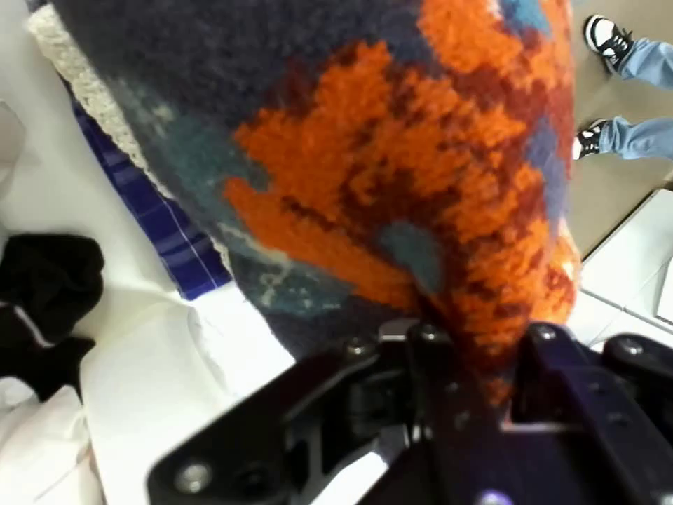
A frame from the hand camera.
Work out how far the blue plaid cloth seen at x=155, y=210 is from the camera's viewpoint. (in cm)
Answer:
Around 37 cm.
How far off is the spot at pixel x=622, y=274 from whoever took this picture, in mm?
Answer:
Around 2190 mm.
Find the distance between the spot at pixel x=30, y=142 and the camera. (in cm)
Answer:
Around 34 cm.
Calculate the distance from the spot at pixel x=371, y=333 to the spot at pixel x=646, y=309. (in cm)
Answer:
Around 227 cm.
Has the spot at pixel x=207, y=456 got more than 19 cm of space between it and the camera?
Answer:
No.
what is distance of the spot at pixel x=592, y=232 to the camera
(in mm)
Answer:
Around 2296 mm.
